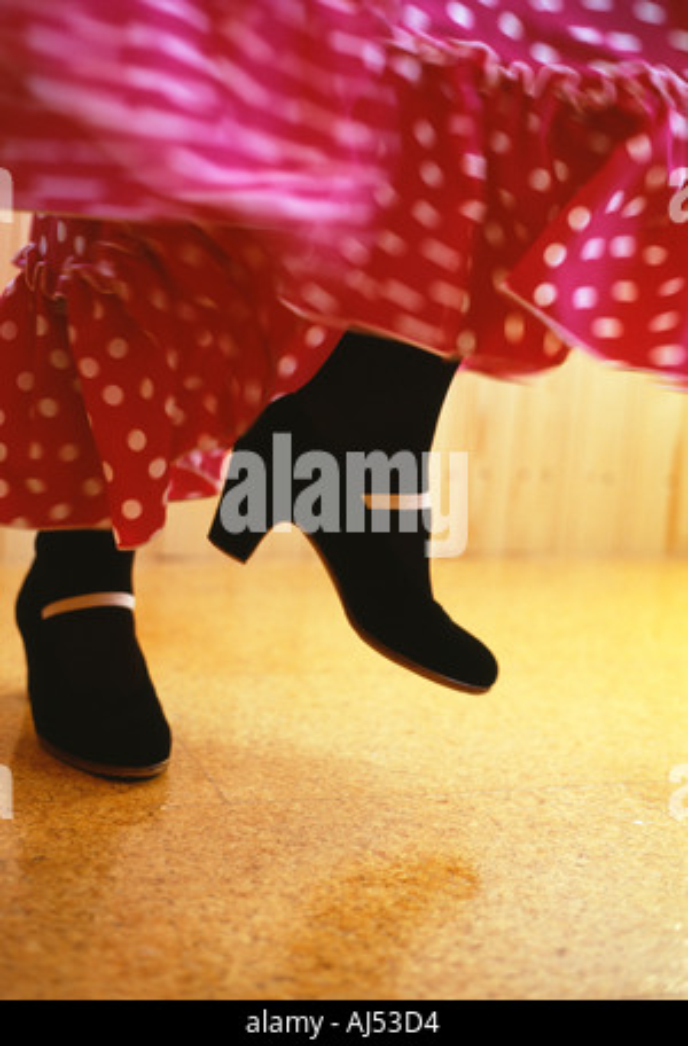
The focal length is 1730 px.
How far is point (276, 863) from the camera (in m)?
1.044
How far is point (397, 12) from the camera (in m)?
0.953
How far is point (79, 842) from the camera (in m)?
1.050
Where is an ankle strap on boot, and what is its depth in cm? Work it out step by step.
Position in the image: (88, 604)
Opposite edges: (42, 611), (134, 597)
Size in the image = sqrt((134 - 42)^2 + (611 - 597)^2) = 93 px
Real size: about 6.3 cm
Depth = focal length * real size / size in the image = 1730 * 6.3 / 93 = 117.2 cm
